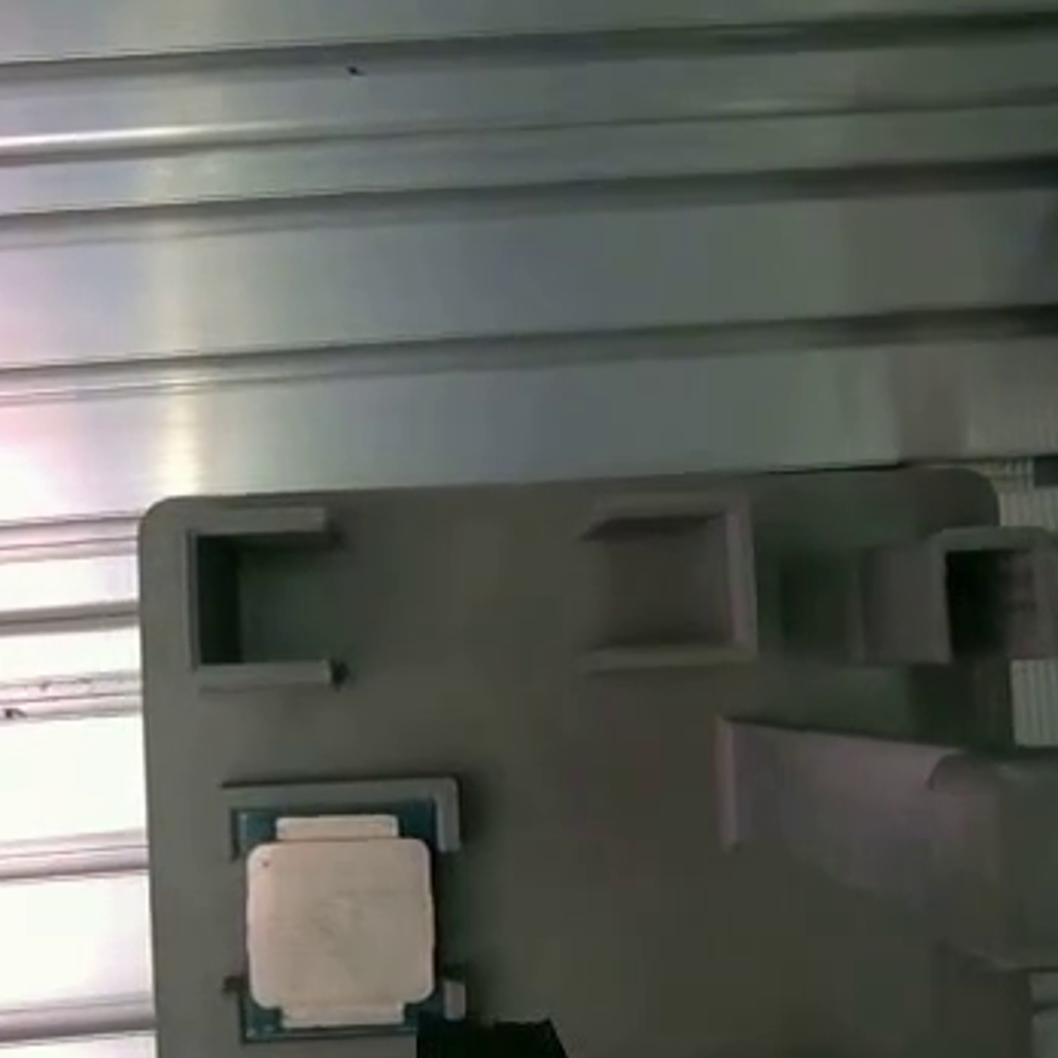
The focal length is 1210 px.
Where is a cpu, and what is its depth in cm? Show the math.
Location: (342, 928)
Opposite edges: (340, 813), (340, 1029)
Span in the image = 1029 - 813 = 216 px
Actual span ~ 5.0 cm
Depth = focal length * actual span / span in the image = 1210 * 5.0 / 216 = 28.0 cm
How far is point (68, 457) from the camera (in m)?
0.30
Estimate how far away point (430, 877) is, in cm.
28.1
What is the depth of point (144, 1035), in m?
0.30
